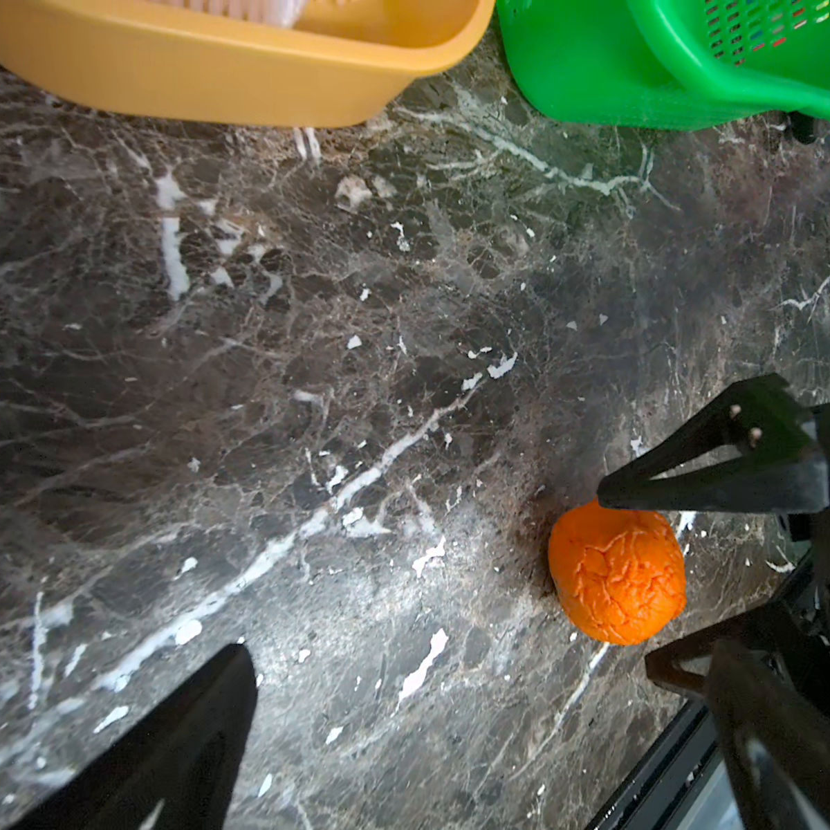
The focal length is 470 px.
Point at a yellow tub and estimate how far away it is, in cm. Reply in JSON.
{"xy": [125, 56], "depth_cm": 11.0}
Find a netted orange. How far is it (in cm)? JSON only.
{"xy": [614, 551], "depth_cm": 18.9}
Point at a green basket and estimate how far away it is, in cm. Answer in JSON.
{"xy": [674, 64], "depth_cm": 17.2}
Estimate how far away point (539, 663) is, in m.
0.245
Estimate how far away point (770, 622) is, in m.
0.207
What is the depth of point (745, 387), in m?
0.165
